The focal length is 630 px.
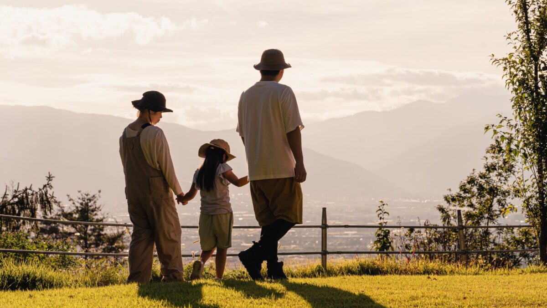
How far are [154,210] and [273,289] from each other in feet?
4.80

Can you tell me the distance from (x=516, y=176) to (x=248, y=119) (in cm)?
728

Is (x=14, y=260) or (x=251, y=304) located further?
(x=14, y=260)

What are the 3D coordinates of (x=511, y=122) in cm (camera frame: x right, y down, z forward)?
(427, -56, 1128)

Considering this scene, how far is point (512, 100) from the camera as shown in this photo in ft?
36.8

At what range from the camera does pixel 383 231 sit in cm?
1277

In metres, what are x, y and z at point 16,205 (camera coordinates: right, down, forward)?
(-6.93, 1.39, 16.98)

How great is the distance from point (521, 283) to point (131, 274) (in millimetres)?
4515

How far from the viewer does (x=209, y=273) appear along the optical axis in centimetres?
893

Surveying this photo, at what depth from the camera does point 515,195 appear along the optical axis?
14.9 metres

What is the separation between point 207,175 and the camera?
6.91m

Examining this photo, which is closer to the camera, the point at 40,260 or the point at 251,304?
the point at 251,304

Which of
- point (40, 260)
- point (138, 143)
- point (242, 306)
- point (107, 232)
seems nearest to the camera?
point (242, 306)

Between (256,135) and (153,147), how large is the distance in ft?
3.41

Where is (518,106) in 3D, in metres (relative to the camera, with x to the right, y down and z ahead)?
(4.33, -0.84, 11.10)

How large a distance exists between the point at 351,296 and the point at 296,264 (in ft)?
11.5

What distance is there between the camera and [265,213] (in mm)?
6254

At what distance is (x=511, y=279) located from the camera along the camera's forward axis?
26.3ft

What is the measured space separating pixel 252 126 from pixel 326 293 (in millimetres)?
1760

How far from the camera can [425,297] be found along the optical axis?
19.0ft

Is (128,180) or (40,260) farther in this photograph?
(40,260)

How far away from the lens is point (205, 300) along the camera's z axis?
5383mm

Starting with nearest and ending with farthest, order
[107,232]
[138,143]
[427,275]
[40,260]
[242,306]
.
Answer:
[242,306] → [138,143] → [427,275] → [40,260] → [107,232]
